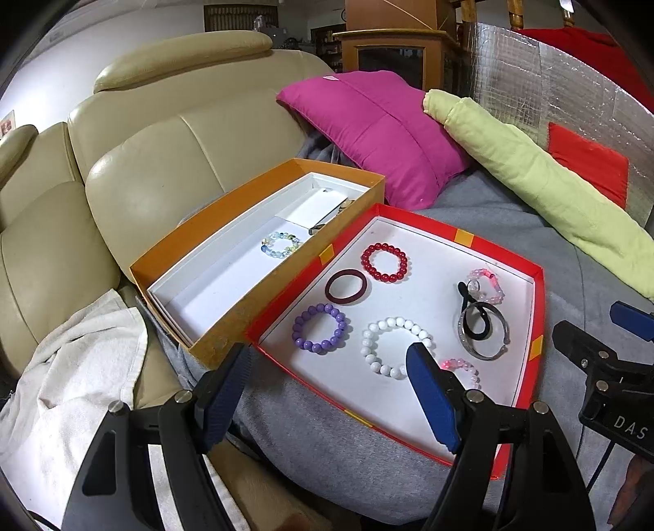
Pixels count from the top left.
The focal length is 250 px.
(1) Camera distance of pixel 246,244? (in millimetres) Answer in a sentence.
Solution: In this image, the depth of pixel 246,244 is roughly 350 millimetres.
(2) the depth at pixel 249,482? (in millimetres) Tell me briefly.
Solution: In camera coordinates, pixel 249,482 has a depth of 175 millimetres.
(3) Estimate the distance from the camera to pixel 195,151. (in millimetres) Tell me briefly.
Solution: Pixel 195,151 has a depth from the camera of 358 millimetres.
(4) In three-dimensional space, how far apart are pixel 408,325 and pixel 198,349? (in millimetres) Tell me briefly.
Solution: The distance from pixel 408,325 to pixel 198,349 is 197 millimetres.
(5) Which object has the greater depth, pixel 170,201 or pixel 408,325? Answer in a sentence.
Solution: Out of pixel 170,201 and pixel 408,325, the one further from the camera is pixel 170,201.
(6) Now determine: pixel 509,238 or pixel 198,349, which is farther from the camera? Answer in a sentence.
Solution: Between pixel 509,238 and pixel 198,349, the more distant from the lens is pixel 509,238.
